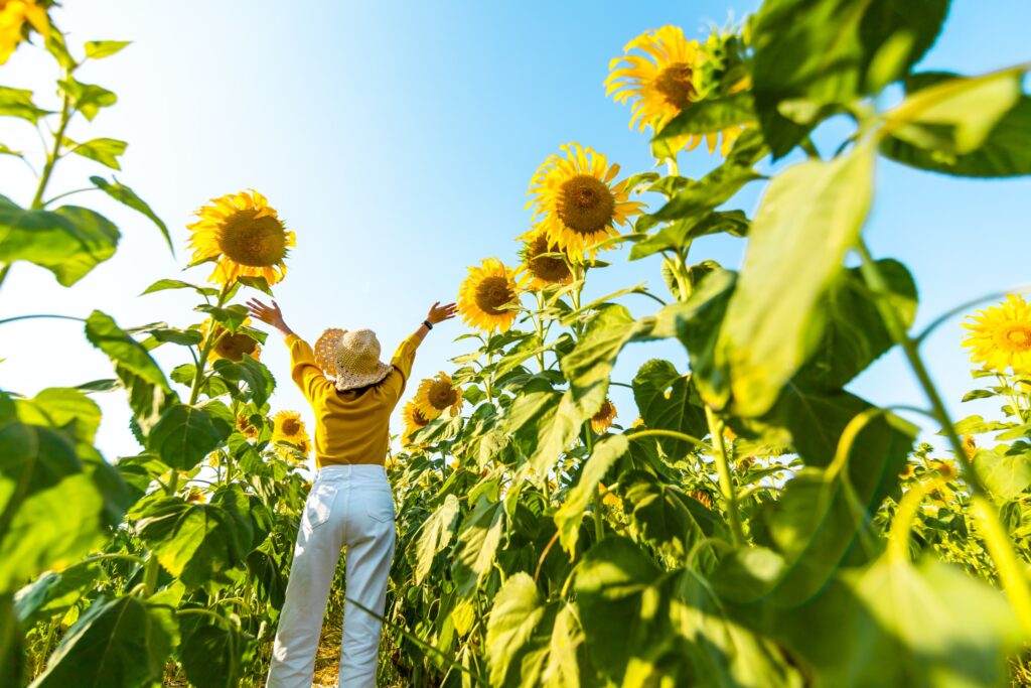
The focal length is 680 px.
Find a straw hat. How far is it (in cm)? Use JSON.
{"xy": [350, 358], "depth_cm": 299.9}
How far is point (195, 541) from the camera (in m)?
1.549
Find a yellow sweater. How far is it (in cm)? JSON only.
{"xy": [350, 407], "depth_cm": 287.8}
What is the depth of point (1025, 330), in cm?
253.0
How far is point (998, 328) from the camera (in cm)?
257.3
